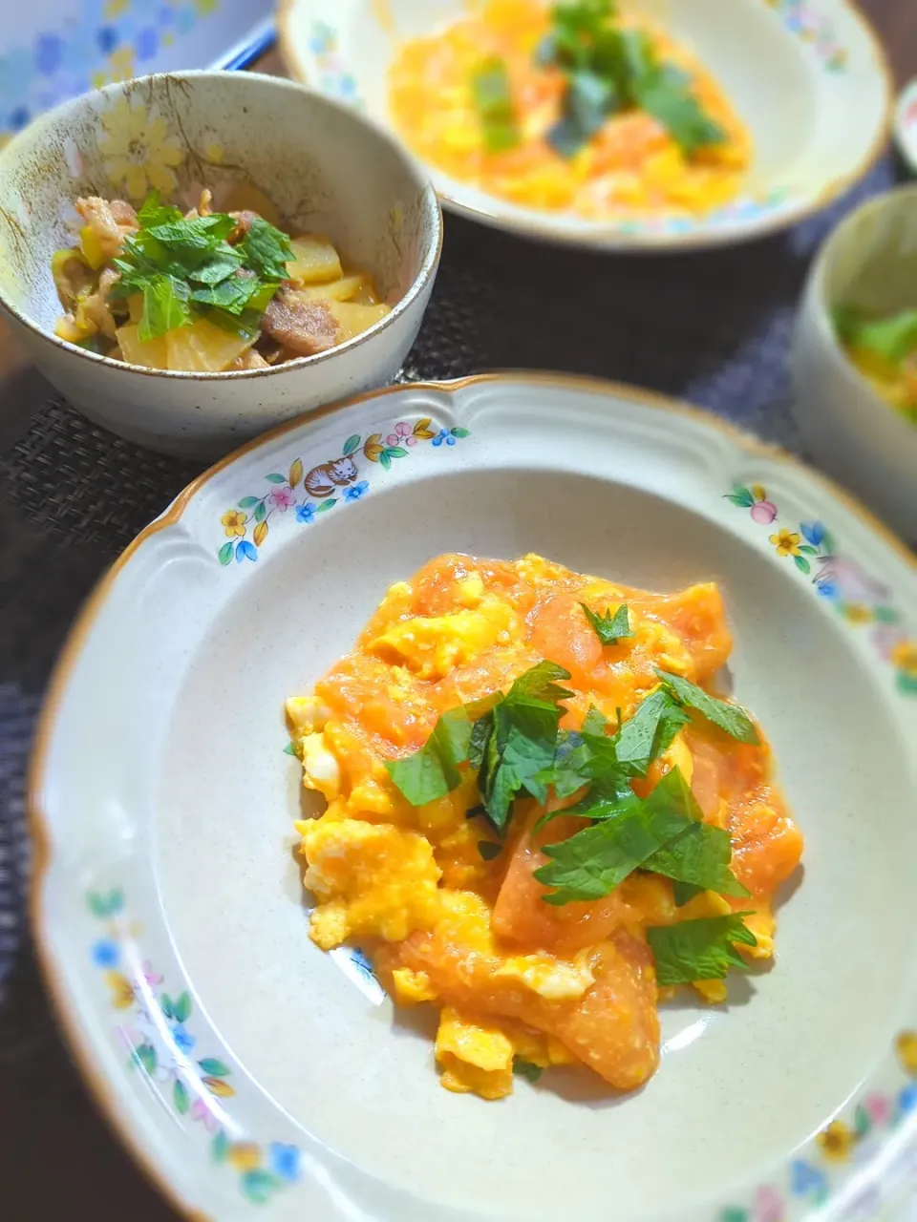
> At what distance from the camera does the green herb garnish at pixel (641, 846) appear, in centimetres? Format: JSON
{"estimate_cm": 32.5}
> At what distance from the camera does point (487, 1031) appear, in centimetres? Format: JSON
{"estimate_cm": 32.3}
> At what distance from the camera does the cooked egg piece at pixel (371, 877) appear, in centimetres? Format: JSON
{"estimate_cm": 32.9}
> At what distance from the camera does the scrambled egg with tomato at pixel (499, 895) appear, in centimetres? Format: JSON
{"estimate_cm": 32.8}
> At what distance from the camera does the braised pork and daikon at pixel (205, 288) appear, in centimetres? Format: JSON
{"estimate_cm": 34.1}
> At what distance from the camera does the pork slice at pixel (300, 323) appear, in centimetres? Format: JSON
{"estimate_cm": 35.4}
